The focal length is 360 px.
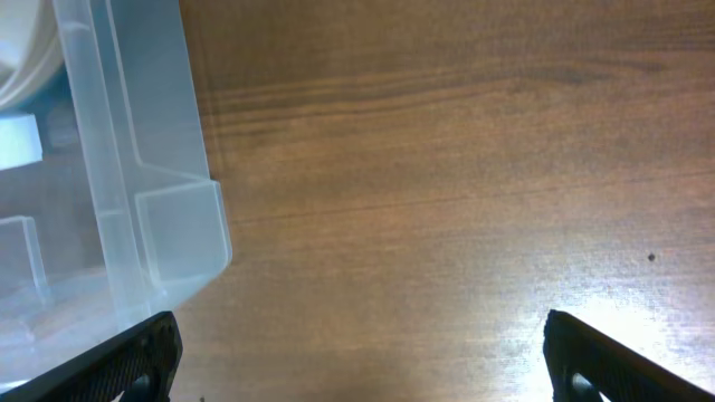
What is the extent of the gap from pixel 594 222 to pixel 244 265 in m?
0.267

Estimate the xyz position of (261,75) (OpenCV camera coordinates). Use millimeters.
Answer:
(-72, -98, 283)

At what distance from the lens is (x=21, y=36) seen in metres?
0.281

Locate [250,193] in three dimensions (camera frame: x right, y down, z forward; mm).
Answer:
(-82, -5, 287)

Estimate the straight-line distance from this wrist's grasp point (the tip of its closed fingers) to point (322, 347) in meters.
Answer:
0.210

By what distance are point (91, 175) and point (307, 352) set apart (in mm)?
202

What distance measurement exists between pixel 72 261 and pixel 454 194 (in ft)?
1.055

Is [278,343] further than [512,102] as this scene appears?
Yes

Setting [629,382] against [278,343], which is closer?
[629,382]

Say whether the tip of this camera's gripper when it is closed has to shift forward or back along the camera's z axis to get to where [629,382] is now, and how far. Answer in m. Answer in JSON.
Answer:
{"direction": "back", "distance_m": 0.031}

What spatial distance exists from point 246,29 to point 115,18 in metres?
0.111

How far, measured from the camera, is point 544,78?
261 millimetres

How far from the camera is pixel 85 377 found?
0.067m

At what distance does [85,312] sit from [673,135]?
1.571 feet

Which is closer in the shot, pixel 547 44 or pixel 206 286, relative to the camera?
pixel 547 44

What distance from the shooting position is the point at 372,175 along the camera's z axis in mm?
277

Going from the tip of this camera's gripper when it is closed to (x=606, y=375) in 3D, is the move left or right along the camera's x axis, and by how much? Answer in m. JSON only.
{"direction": "right", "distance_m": 0.048}

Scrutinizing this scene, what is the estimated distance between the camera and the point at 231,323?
0.294 meters

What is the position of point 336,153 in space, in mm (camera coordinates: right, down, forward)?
(-13, -36, 279)

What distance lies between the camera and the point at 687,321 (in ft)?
0.845

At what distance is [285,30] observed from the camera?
27.9 centimetres

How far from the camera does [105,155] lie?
158 millimetres

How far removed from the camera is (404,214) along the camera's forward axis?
0.276 m

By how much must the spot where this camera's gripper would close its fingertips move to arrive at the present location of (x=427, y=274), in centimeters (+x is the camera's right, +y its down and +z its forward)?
(5.6, 2.1, 18.1)

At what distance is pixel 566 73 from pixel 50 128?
41.1 centimetres
